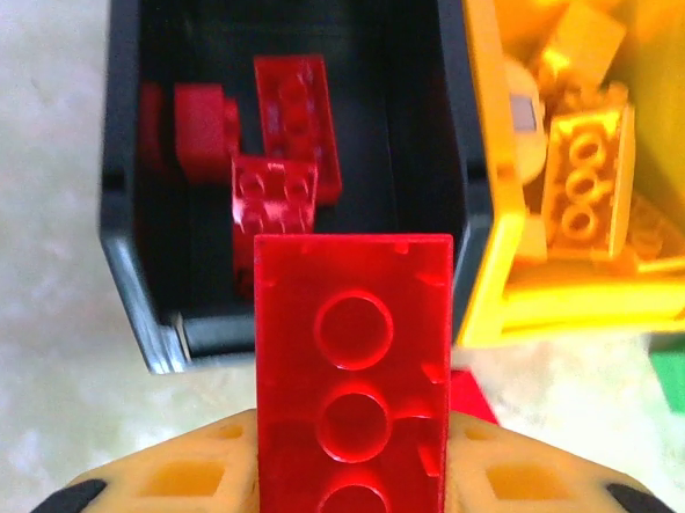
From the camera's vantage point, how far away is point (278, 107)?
20.5 cm

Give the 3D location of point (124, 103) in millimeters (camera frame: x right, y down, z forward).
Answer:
(-66, -47, 139)

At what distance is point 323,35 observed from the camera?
0.24m

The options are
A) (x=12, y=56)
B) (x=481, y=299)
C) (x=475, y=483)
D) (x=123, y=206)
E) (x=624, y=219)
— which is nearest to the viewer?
(x=475, y=483)

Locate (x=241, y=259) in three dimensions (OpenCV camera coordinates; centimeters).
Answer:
(-4.1, 0.1, 18.7)

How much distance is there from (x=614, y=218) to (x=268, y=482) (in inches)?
7.10

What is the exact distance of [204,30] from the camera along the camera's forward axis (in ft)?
0.76

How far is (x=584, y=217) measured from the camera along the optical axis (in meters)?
0.20

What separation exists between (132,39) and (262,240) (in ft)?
0.38

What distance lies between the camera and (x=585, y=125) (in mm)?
203

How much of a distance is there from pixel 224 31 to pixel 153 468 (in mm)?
224

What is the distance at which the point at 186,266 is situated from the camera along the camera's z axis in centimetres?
19.5

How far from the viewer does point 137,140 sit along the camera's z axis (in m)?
0.14

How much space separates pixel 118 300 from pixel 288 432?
161 mm

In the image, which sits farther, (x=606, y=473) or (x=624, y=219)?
(x=624, y=219)

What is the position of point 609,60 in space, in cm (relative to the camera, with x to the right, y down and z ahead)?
(13.2, -9.7, 22.3)

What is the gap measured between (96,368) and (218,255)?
7.0 centimetres

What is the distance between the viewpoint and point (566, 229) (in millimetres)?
199

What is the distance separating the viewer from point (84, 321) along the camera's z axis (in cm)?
19.7

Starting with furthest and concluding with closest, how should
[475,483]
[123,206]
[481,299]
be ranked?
1. [481,299]
2. [123,206]
3. [475,483]

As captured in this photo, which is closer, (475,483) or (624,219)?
(475,483)

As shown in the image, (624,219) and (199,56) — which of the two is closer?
(624,219)

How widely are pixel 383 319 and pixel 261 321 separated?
1.8cm
